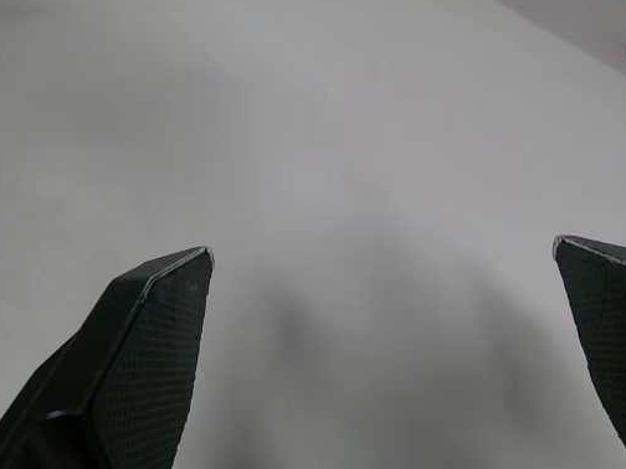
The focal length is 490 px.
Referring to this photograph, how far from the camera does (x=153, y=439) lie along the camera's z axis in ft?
0.24

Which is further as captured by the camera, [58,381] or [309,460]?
[309,460]

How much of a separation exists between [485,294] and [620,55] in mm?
301

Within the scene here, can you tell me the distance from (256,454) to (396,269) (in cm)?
7.0

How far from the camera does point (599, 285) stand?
83mm

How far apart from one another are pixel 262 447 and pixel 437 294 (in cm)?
6.8

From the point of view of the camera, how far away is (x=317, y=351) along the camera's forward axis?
12.7cm

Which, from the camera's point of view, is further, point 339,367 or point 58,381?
point 339,367

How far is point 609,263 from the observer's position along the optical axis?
80 millimetres

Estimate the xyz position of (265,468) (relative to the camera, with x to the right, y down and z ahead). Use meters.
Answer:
(-0.010, 0.051, 0.107)

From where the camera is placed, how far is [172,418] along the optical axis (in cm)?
7.9

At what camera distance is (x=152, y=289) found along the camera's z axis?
2.93 inches

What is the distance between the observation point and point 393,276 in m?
0.15

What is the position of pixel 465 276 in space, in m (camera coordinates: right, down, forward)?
(0.048, 0.013, 0.151)

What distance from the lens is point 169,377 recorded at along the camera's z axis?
7.8cm

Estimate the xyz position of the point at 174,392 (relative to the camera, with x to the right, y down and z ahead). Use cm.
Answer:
(-2.2, 2.6, 8.1)

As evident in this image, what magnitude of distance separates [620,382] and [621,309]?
0.01 m

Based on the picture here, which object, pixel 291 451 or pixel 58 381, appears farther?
pixel 291 451

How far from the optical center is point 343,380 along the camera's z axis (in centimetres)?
12.4

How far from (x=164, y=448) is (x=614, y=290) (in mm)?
76
